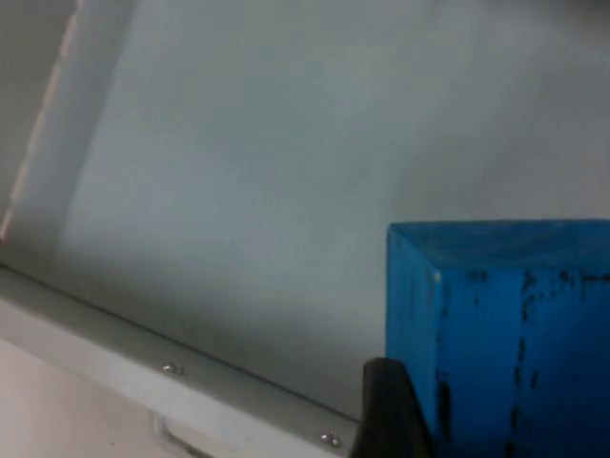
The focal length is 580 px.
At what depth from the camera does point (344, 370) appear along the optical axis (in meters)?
0.240

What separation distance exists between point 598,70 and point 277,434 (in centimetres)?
18.8

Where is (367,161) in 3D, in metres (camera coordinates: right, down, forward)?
(0.028, -0.037, 0.256)

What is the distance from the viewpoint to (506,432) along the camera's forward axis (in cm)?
8.7

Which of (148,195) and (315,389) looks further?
(148,195)

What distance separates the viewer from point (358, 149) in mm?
258

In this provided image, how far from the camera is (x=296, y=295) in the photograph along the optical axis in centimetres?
25.0

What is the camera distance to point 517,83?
24.0 cm

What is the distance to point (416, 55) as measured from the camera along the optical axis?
0.823ft

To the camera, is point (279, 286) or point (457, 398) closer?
point (457, 398)

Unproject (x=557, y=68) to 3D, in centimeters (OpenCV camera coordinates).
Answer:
(10.2, -7.1, 23.6)

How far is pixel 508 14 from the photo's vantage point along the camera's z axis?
0.787 ft

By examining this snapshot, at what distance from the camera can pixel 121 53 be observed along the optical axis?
28.5cm

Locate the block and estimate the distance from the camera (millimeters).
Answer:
[500,334], 85 millimeters

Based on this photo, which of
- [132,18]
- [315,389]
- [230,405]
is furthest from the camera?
[132,18]

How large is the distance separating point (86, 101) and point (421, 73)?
0.537 ft

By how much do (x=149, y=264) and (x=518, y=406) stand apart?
208 mm
